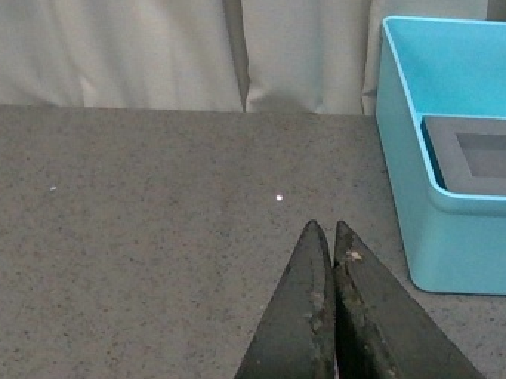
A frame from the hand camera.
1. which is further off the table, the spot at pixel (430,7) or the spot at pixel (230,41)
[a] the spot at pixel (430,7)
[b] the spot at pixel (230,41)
[a] the spot at pixel (430,7)
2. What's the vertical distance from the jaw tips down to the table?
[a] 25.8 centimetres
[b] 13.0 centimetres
[a] 25.8 centimetres
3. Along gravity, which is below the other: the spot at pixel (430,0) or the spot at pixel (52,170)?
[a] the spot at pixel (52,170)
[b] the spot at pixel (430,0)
[a] the spot at pixel (52,170)
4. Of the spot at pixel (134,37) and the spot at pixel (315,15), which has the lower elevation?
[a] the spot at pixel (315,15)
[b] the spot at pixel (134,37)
[b] the spot at pixel (134,37)
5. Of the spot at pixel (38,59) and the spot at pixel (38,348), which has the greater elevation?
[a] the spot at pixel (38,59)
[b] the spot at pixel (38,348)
[a] the spot at pixel (38,59)
